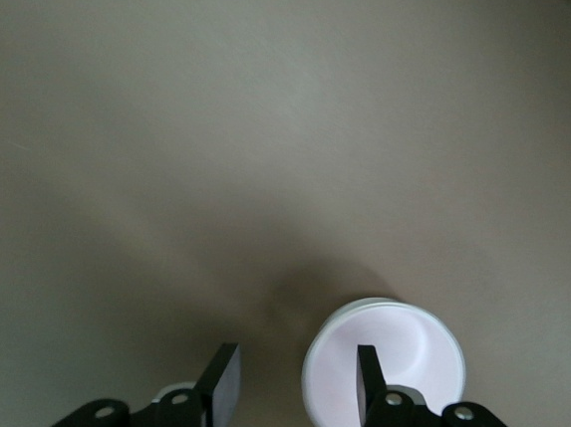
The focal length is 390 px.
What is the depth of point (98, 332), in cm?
31.8
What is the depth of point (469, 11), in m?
0.300
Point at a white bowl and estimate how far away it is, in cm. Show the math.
Pixel: (420, 353)
Opposite edges: (303, 392), (452, 337)
Apparent size = √((452 − 303)² + (392 − 337)²) = 159 px
Real size ≈ 12.5 cm
Distance from the camera = focal length × real size ÷ apparent size = 390 × 12.5 ÷ 159 = 30.7 cm
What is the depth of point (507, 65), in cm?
30.7
